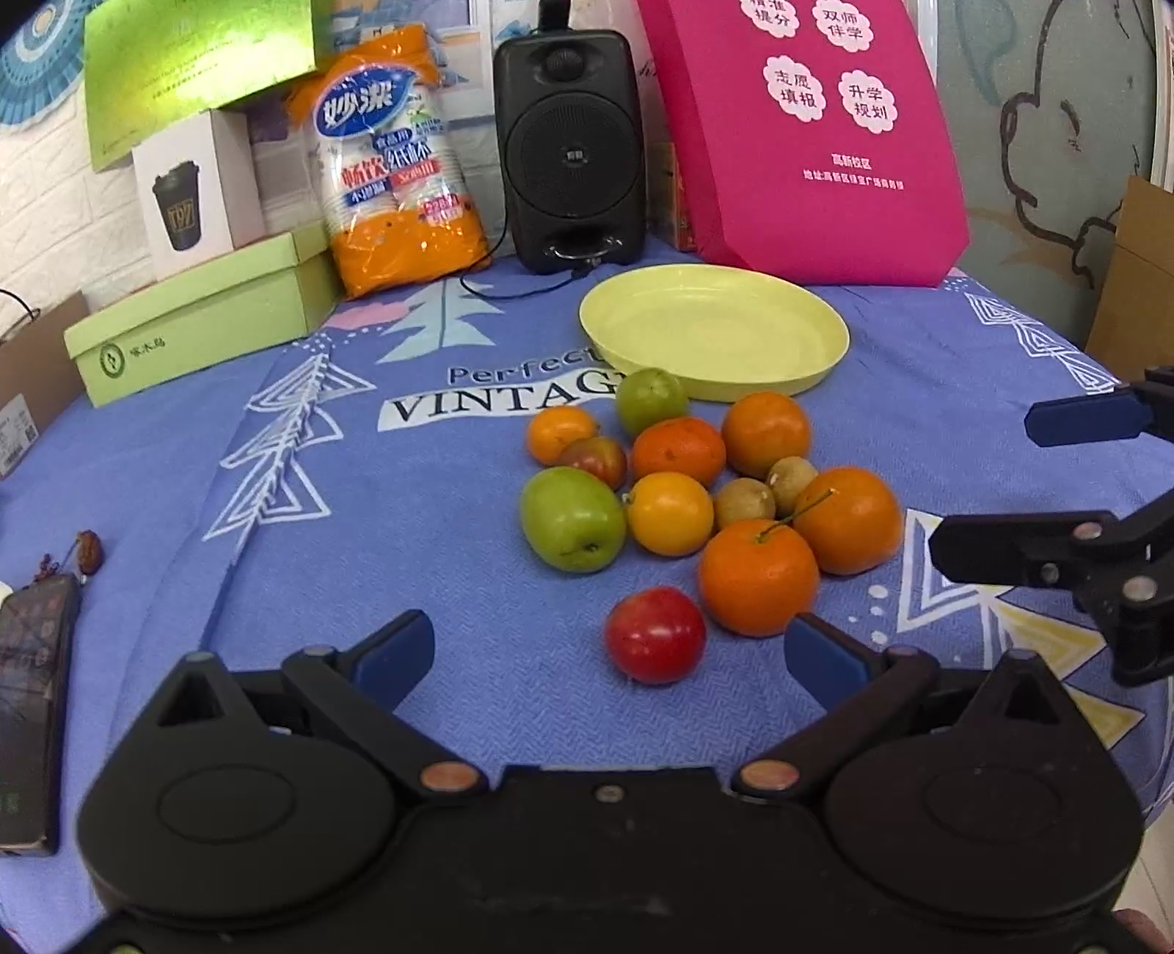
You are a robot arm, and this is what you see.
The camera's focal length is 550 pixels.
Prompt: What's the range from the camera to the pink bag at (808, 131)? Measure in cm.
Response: about 39.0 cm

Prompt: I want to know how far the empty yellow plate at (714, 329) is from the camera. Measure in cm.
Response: about 37.7 cm

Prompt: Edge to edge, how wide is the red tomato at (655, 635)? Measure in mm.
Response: about 32 mm

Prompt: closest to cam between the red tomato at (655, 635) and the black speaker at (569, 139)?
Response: the red tomato

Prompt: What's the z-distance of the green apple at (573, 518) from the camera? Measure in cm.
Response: about 20.3 cm

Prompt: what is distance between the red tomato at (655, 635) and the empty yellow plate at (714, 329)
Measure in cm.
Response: about 27.3 cm

